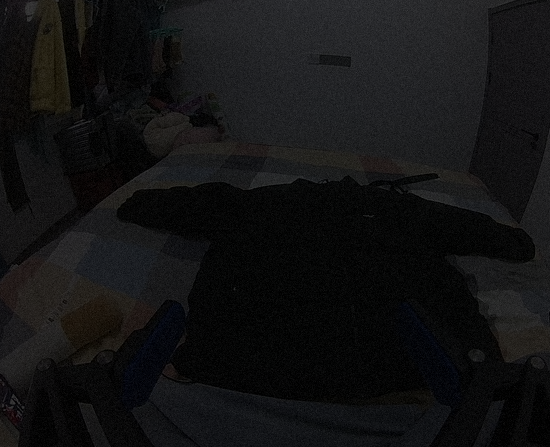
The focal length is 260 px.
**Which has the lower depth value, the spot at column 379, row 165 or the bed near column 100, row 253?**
That would be the bed near column 100, row 253.

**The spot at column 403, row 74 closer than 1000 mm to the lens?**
nope

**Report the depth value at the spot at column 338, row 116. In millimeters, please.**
Its depth is about 1978 mm.

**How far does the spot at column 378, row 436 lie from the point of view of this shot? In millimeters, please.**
Approximately 234 mm.

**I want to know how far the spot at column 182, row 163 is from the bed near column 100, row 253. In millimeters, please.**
It comes to 675 mm.

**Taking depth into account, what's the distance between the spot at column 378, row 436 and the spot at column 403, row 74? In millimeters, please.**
It comes to 2240 mm.

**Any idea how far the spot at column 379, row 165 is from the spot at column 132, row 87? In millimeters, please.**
Approximately 1763 mm.

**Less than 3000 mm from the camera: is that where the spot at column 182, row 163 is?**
yep

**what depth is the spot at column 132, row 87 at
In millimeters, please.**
The depth is 1481 mm.

